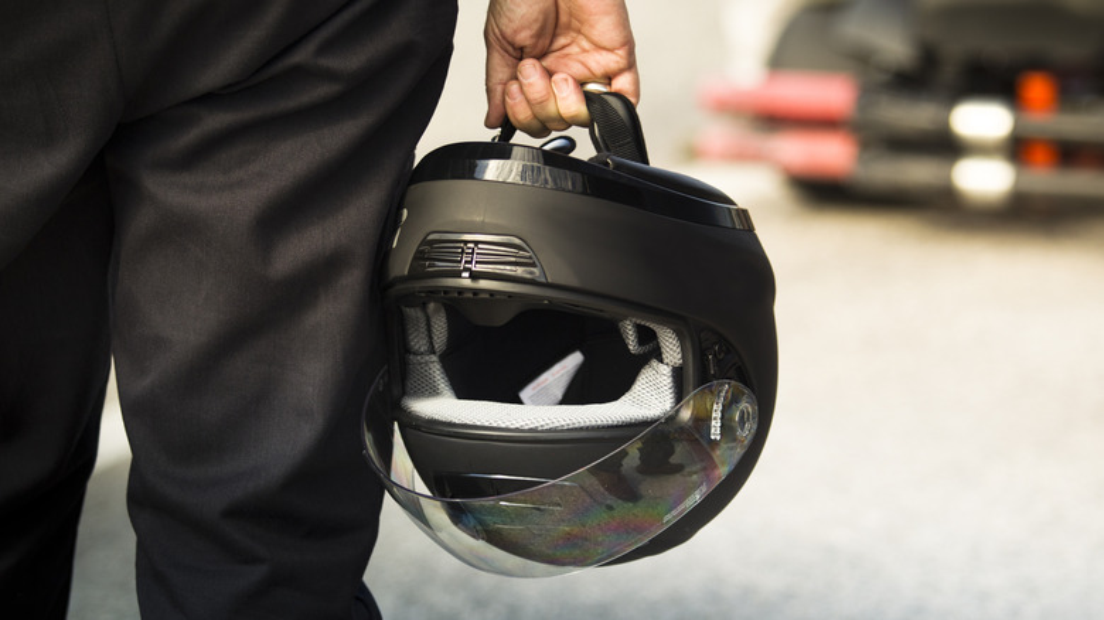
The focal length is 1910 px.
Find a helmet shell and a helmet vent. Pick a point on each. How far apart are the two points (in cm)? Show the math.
Helmet shell: at (590, 271), depth ≈ 124.4 cm
Helmet vent: at (476, 256), depth ≈ 124.2 cm
Gap in the image plane ≈ 7.5 cm
Depth gap = 124.4 - 124.2 = 0.2 cm
Distance = √(gap in the image plane² + depth gap²) = √(7.5² + 0.2²) = 7.5 cm
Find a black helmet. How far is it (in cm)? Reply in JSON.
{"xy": [568, 351], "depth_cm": 139.8}
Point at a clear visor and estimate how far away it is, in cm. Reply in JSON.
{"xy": [582, 494], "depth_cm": 129.4}
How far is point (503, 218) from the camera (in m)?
1.24
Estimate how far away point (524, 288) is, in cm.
124.2
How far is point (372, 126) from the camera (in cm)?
123.9
